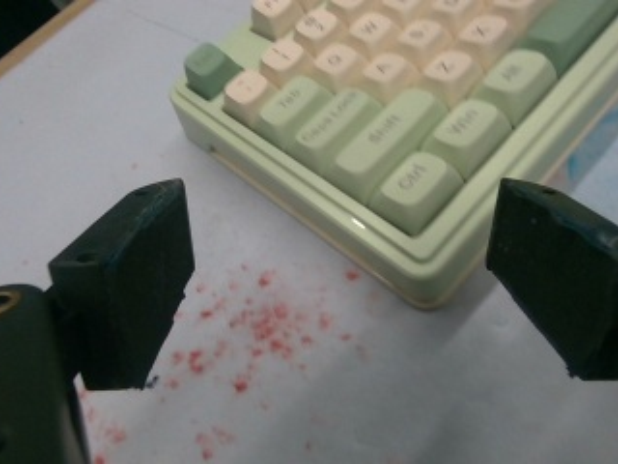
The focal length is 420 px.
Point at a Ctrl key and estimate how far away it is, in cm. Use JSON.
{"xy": [421, 184], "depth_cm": 11.5}
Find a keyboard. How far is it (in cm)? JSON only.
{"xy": [371, 105], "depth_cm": 13.6}
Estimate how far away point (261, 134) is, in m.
0.150
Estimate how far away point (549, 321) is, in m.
0.083
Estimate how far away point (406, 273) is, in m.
0.113
